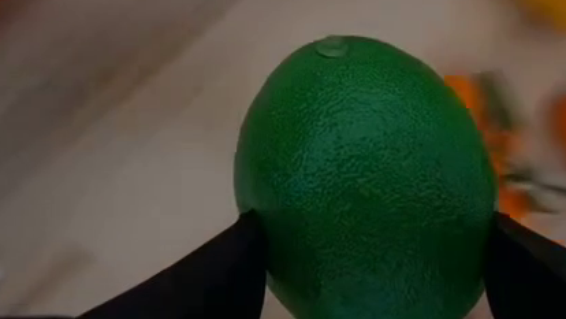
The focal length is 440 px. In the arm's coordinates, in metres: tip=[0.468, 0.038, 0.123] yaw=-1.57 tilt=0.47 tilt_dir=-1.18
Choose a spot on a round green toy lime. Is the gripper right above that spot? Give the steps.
Round green toy lime: at (362, 190)
Going straight down, the gripper lands at: (378, 238)
Offset right in the image ≈ -0.012 m
Offset up in the image ≈ 0.017 m
Image right, in the arm's axes = (cos(yaw), sin(yaw)) = (cos(-1.57), sin(-1.57)) = (0.001, -1.000)
Image up, in the arm's axes = (-sin(yaw), cos(yaw)) = (1.000, 0.001)
Move = offset right × image right + offset up × image up = -0.012 × (0.001, -1.000) + 0.017 × (1.000, 0.001) = (0.017, 0.012) m
New position = tip + move = (0.468, 0.038) + (0.017, 0.012) = (0.485, 0.050) m
Distance to move = √(0.017² + 0.012²) = 0.021 m
Lined up (within 0.02 m)? 0.021 ≥ 0.02, so no
